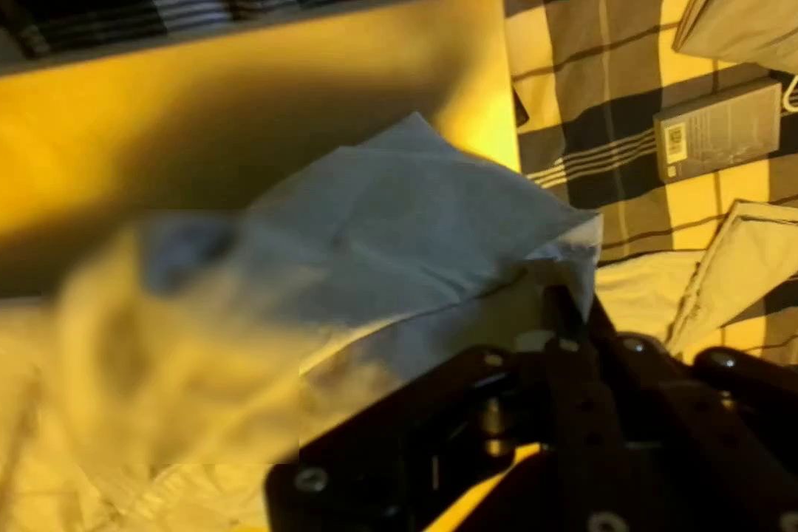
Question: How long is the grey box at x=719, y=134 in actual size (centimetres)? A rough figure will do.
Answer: 18

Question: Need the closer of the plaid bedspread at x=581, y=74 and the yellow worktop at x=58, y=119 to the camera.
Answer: yellow worktop

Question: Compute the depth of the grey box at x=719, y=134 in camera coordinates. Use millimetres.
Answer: 787

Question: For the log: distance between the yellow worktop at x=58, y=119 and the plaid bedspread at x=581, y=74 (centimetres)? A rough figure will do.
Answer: 60

